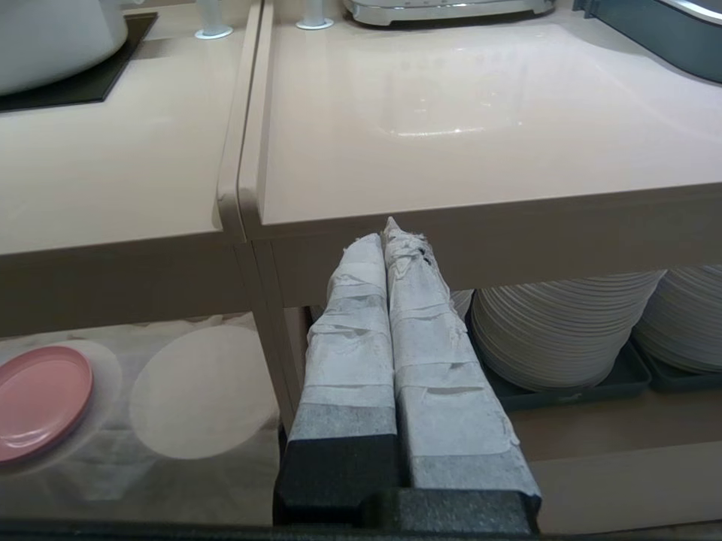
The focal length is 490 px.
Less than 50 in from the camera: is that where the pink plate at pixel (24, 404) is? Yes
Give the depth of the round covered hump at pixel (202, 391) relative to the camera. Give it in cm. That's 73 cm.
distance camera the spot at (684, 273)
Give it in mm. Looks like 707 mm.
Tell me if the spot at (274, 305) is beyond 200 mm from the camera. Yes
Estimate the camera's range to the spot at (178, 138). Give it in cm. 46 cm.
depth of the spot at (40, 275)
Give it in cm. 36 cm from the camera.
